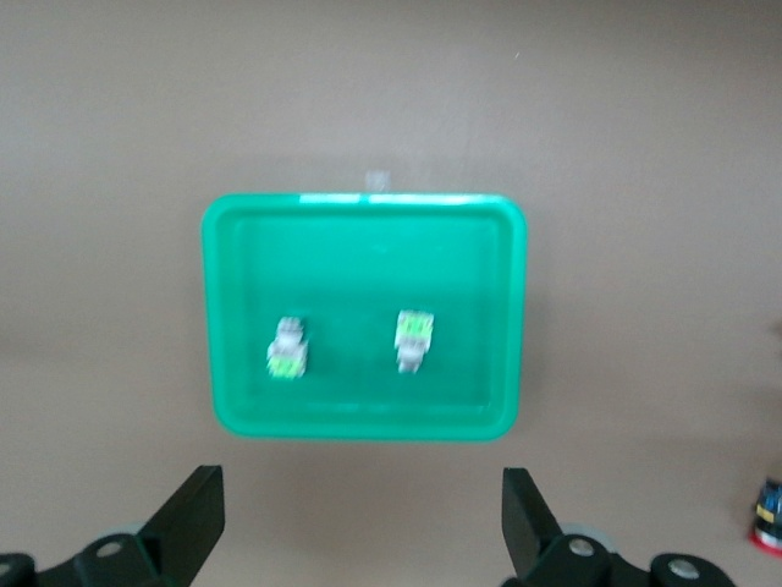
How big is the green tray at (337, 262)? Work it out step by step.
True size ≈ 33.0 cm
Edge pixels: (208, 315), (522, 318)
Size in pixels = sqrt((522 - 208)^2 + (318 - 315)^2) = 314 px
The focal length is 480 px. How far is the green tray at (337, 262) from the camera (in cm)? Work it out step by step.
Distance from the camera = focal length * true size / size in pixels = 480 * 33.0 / 314 = 50.4 cm
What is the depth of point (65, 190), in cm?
51.2
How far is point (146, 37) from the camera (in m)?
0.481
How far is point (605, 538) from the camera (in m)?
0.569
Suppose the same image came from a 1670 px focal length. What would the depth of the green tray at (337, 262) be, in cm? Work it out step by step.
Distance from the camera = focal length * true size / size in pixels = 1670 * 33.0 / 314 = 175.5 cm
